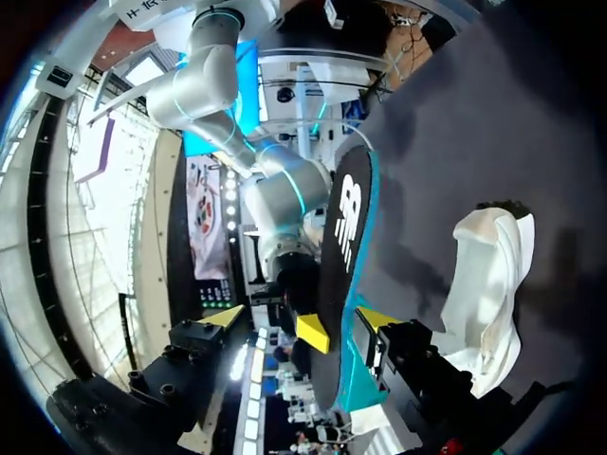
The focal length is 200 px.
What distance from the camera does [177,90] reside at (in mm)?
239

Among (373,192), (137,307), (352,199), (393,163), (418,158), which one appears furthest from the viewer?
(137,307)

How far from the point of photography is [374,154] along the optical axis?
0.100m

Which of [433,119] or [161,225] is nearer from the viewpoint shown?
[433,119]

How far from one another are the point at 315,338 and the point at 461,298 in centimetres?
18.9

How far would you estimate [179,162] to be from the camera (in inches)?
193.61

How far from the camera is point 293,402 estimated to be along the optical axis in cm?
411.5

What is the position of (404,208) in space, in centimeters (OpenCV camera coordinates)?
(24.7, -5.8, 43.7)

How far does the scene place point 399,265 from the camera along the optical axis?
0.470 metres

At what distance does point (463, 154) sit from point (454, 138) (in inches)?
1.34

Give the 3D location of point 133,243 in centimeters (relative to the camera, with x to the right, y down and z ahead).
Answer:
(-445.0, 29.3, 391.0)

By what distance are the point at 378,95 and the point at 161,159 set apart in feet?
18.218

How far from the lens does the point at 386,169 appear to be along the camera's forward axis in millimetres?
499

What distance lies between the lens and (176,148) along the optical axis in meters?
4.727

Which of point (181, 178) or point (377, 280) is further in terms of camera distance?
point (181, 178)

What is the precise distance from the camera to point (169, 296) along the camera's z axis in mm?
4579

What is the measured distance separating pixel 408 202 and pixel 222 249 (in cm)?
607.9

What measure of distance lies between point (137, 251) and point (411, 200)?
230.30 inches

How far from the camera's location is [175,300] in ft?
15.523

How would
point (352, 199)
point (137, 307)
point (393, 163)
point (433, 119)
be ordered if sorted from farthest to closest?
point (137, 307)
point (393, 163)
point (433, 119)
point (352, 199)

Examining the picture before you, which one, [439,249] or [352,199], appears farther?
[439,249]

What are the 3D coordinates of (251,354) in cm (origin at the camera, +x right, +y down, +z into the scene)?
(-154.9, 380.0, 523.6)

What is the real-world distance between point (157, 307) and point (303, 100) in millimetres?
5794
